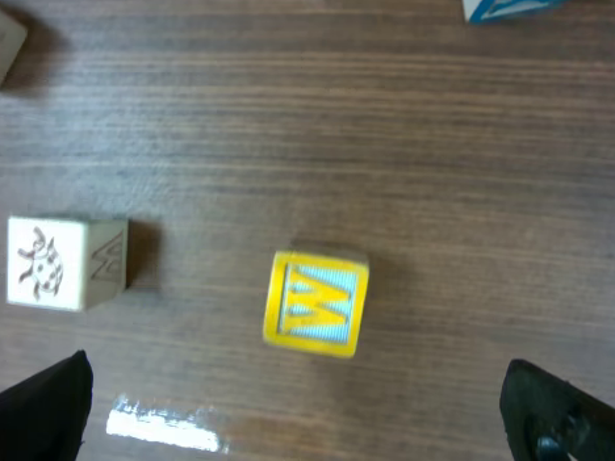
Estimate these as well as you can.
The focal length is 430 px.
What is the separation between the fingertips and the cream cube?
(1) 9.5 centimetres
(2) 14.8 centimetres
(3) 23.0 centimetres
Answer:
1
